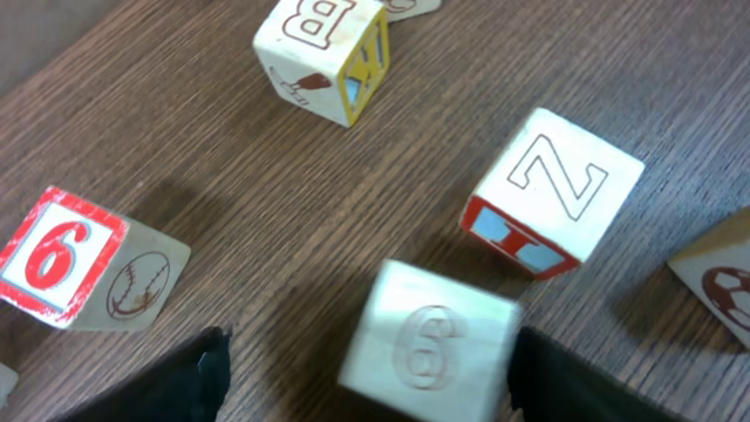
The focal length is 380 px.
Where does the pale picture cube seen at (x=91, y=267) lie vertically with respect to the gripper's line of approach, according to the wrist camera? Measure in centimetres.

1.8 centimetres up

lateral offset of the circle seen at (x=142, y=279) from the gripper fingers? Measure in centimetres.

6.6 centimetres to the left

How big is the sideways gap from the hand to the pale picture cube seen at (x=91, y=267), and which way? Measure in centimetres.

7.1 centimetres to the left

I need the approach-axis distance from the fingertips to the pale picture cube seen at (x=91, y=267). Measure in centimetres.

0.8 centimetres

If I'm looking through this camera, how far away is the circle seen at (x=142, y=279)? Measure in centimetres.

10.8 centimetres

